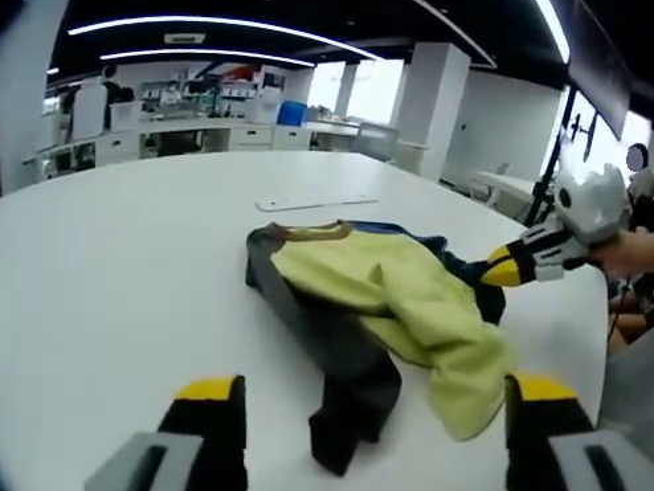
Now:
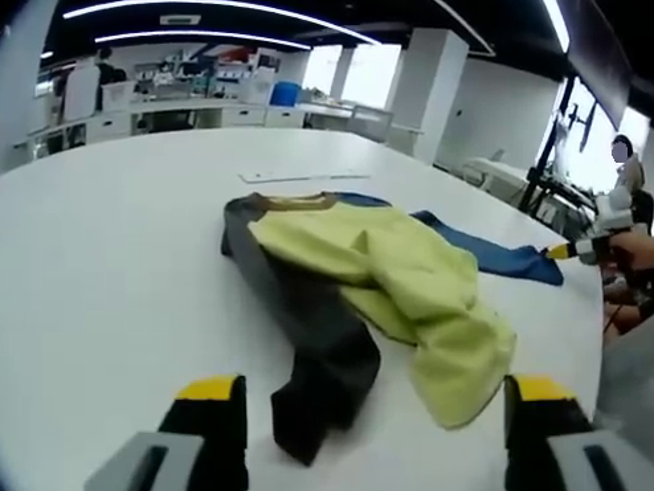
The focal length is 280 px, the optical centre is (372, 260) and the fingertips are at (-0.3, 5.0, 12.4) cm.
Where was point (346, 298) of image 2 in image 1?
[366, 327]
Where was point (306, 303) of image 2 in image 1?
[331, 333]
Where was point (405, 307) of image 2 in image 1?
[419, 334]
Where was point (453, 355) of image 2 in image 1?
[464, 376]
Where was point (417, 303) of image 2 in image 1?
[430, 330]
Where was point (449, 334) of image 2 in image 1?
[460, 358]
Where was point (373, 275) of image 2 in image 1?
[389, 306]
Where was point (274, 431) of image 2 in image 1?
[312, 448]
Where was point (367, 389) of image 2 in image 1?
[390, 409]
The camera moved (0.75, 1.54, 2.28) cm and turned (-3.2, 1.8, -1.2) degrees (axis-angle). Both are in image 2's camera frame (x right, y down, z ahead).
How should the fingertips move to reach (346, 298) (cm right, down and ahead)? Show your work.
In image 1: (366, 327)
Lens distortion: small
With the camera's turn undone = (366, 327) rotated by (3.2, -1.8, 1.2) degrees = (356, 311)
Shift in y = 311 - 298 = 13 px
Pixels from centre = 311 - 260 = 51 px
Depth = (focal length * move down - pixels from centre * move ahead) / shift = (280 * 1.54 - 51 * 2.28) / 13 = (431.2 - 116.28) / 13 = 314.92 / 13 = 24.2 cm
Right of the camera = (x - centre x) * depth / focal length = (346 - 372) * 24.2 / 280 = -2.2 cm
Down from the camera = (y - centre y) * depth / focal length = (298 - 260) * 24.2 / 280 = 3.3 cm
From the fingertips = (right, down, depth) - fingertips = (-2.2, 3.3, 24.2) - (-0.3, 5.0, 12.4) = (-1.9, -1.7, 11.8) cm
Between the fingers? no
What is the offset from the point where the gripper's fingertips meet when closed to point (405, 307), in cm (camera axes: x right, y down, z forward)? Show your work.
In image 1: (419, 334)
Lens distortion: too large to triangulate
Estimated depth ~ 20.4 cm
Right of the camera = (x - centre x) * depth / focal length = (405 - 372) * 20.4 / 280 = 2.4 cm
Down from the camera = (y - centre y) * depth / focal length = (307 - 260) * 20.4 / 280 = 3.4 cm
From the fingertips = (right, down, depth) - fingertips = (2.4, 3.4, 20.4) - (-0.3, 5.0, 12.4) = (2.7, -1.6, 8.0) cm
Between the fingers? no
